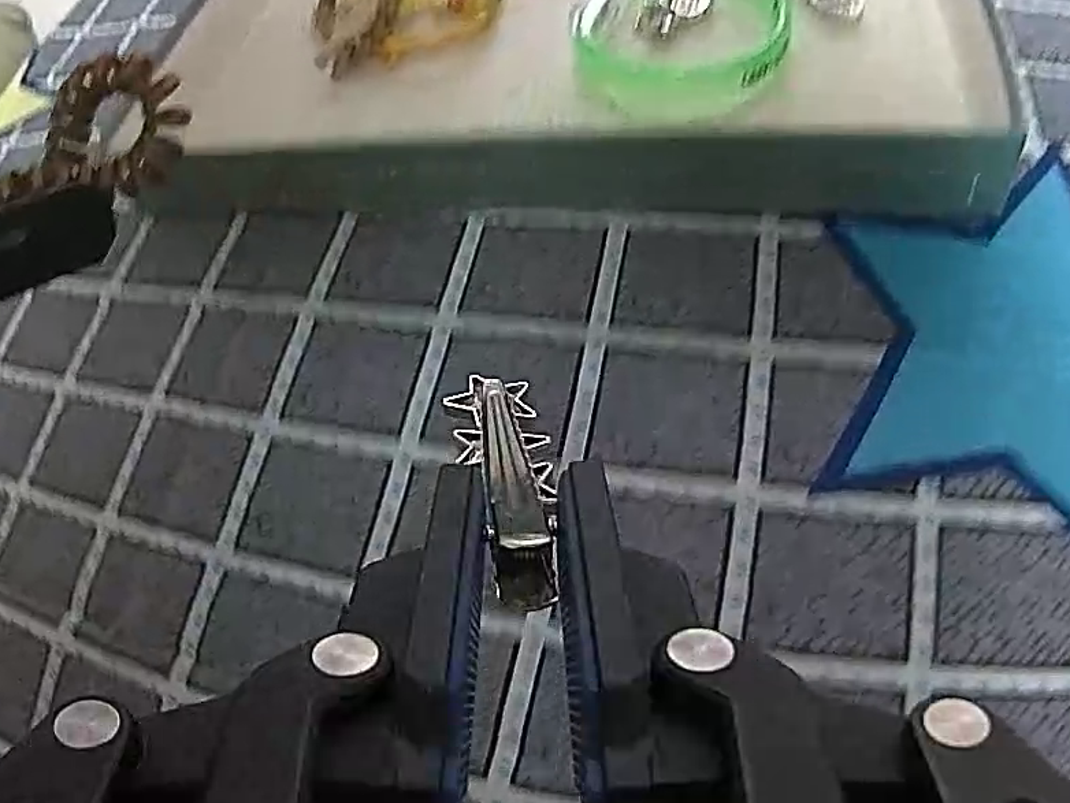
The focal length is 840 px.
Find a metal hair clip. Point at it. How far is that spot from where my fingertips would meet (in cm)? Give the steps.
Where the fingertips would meet: at (519, 513), depth ≈ 12.9 cm
Metal hair clip: at (516, 479), depth ≈ 12.0 cm
Ahead = object depth − fingertip depth = 12.0 − 12.9 = -0.9 cm
Right of the fingertips ≈ 0.0 cm
Down from the fingertips ≈ -0.8 cm
Distance = √(ahead² + right² + down²) = √((-0.9)² + 0.0² + (-0.8)²) = 1.2 cm
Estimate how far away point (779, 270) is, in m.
0.22
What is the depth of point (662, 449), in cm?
19.7
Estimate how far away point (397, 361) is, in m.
0.23
